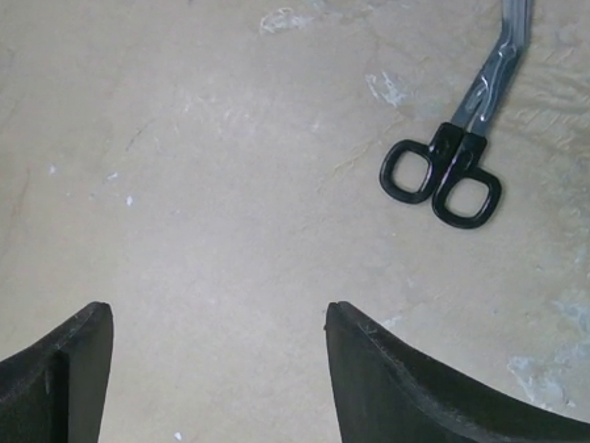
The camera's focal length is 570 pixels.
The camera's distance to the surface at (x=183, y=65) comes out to 36.8 cm.
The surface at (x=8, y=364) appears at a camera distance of 9.3 cm.
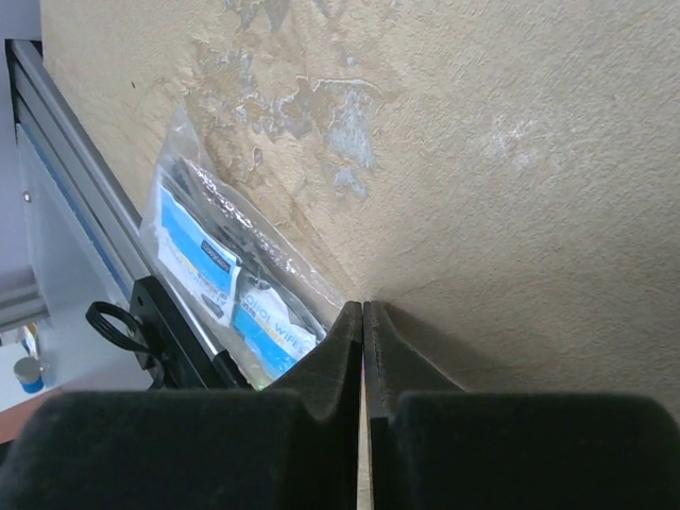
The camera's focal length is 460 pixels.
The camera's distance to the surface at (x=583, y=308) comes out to 10.1 cm.
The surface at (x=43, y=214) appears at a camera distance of 39.9 cm.
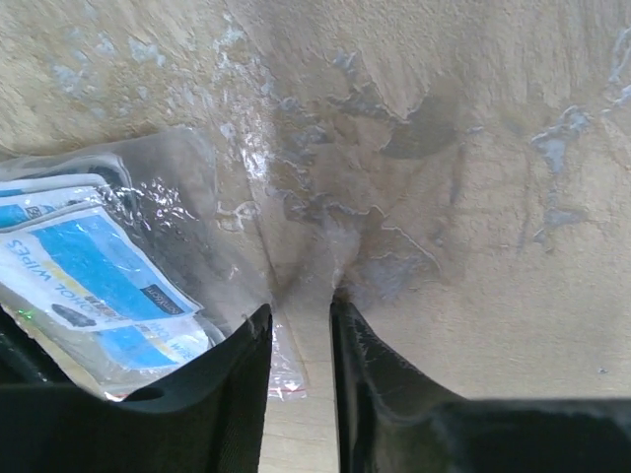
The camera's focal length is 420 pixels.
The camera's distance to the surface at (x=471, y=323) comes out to 14.7 cm.
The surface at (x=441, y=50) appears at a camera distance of 9.5 cm.
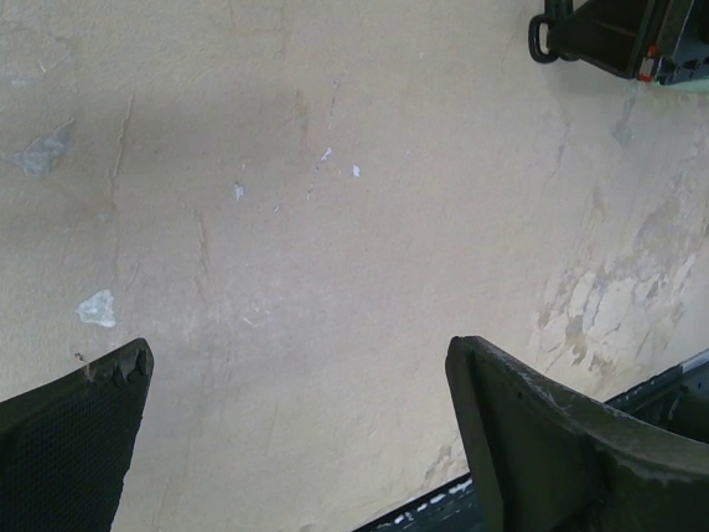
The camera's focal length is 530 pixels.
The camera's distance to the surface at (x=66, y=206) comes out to 21.9 cm.
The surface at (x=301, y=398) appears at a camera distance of 30.6 cm.
